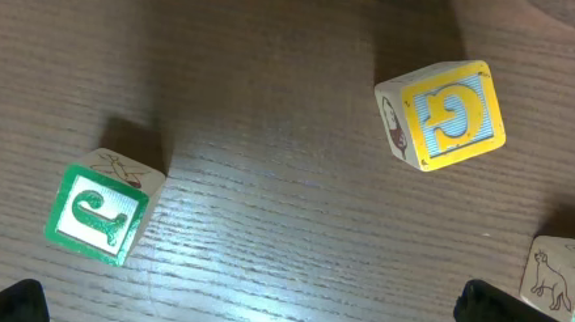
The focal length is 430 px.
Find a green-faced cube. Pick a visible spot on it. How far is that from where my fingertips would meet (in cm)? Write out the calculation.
Where the fingertips would meet: at (244, 305), depth ≈ 9.5 cm
Green-faced cube: at (109, 191), depth ≈ 14.4 cm
Ahead = object depth − fingertip depth = 14.4 − 9.5 = 4.9 cm
Right of the fingertips ≈ -4.6 cm
Down from the fingertips ≈ -2.1 cm
Total distance = √(ahead² + right² + down²) = √(4.9² + (-4.6)² + (-2.1)²) = 7.0 cm
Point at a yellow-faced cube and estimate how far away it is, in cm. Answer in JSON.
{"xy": [438, 101], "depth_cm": 13.8}
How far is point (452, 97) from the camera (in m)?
0.138
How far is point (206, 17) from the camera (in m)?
0.163
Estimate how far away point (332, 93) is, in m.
0.168
